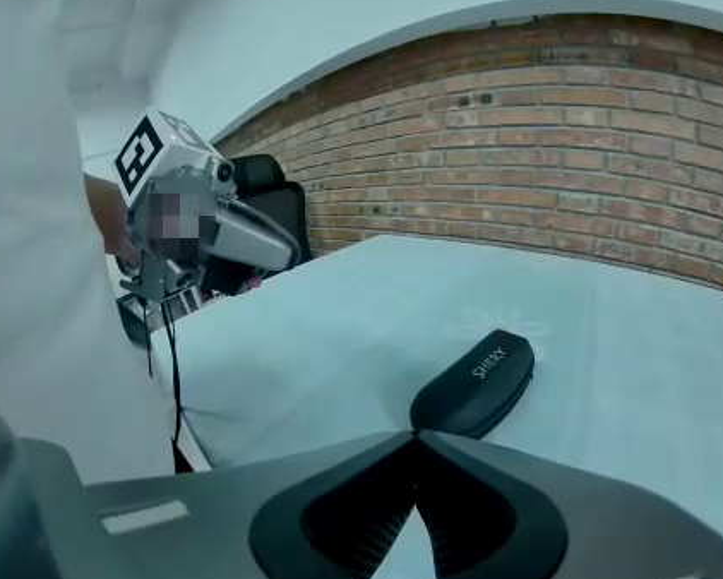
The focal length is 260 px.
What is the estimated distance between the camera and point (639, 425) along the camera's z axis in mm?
140

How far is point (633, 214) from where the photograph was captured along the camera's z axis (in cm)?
43.8

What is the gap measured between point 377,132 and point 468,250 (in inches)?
23.62

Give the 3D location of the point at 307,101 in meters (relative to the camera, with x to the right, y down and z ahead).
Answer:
(-0.291, -0.886, 1.127)

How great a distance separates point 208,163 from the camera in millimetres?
232

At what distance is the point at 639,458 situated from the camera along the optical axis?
0.378 feet

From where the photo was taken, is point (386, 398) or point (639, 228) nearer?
point (386, 398)

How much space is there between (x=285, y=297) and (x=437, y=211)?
59.5 centimetres

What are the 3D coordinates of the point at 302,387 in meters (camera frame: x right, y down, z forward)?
(-0.076, 0.119, 0.311)

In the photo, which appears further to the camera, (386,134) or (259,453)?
(386,134)

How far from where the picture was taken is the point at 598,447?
0.469ft

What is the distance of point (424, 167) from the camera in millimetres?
843

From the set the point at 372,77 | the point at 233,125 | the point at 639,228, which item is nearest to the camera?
the point at 639,228

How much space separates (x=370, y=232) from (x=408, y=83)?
594mm

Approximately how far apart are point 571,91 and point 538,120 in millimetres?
121

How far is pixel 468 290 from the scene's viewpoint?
0.47 meters

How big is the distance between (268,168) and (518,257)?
1110 millimetres

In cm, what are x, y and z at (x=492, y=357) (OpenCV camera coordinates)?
(12.0, 6.3, 21.5)

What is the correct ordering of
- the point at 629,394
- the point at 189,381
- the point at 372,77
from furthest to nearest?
the point at 372,77
the point at 189,381
the point at 629,394

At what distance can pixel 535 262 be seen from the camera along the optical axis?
0.55 m

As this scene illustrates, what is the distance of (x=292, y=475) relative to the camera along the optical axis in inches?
2.51

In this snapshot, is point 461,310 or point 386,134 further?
point 386,134

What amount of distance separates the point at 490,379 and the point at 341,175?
1121 mm
